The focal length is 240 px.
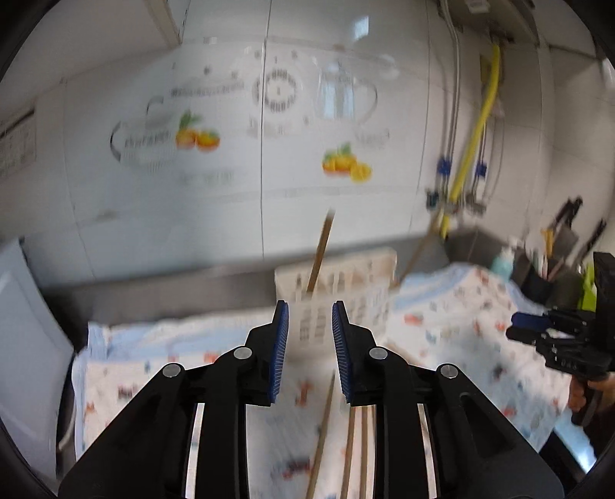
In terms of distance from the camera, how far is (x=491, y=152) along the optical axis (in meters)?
0.51

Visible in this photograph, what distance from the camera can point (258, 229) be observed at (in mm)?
383

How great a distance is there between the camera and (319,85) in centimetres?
30.3

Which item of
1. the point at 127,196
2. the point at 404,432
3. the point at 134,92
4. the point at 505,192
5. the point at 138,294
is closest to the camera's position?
the point at 404,432

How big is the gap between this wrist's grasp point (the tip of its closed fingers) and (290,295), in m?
0.21

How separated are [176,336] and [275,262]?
22.1cm

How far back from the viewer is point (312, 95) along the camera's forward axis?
0.31 metres

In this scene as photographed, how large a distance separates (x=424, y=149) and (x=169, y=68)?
1.605ft

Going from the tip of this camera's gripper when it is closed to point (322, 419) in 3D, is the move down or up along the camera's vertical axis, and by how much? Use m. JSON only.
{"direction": "down", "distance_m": 0.196}

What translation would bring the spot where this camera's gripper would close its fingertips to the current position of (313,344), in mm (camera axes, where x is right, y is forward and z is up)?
(5, 199, -108)

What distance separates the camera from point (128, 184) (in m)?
0.27

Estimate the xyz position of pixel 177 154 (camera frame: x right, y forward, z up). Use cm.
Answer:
(-18.8, 27.9, 13.4)

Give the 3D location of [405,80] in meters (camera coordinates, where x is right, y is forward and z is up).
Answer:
(0.182, 0.339, 0.320)

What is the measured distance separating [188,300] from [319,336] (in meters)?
0.23

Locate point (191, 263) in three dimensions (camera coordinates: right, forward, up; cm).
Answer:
(-19.9, 36.4, -2.6)

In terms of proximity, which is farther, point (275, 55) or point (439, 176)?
point (439, 176)

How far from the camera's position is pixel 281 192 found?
36.8cm

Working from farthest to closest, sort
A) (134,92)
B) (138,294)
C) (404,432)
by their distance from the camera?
1. (138,294)
2. (134,92)
3. (404,432)

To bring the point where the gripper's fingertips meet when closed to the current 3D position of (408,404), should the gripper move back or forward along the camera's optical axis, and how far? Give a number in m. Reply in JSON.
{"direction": "back", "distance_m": 0.078}

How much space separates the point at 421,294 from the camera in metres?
0.50

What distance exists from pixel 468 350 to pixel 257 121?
53.9cm

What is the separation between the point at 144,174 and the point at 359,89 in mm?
364

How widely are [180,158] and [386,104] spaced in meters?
0.35

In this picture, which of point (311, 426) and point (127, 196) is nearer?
point (311, 426)

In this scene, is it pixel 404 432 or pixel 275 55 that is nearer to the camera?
pixel 404 432

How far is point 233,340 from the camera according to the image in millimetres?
368

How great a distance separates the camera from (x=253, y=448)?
21.1 cm
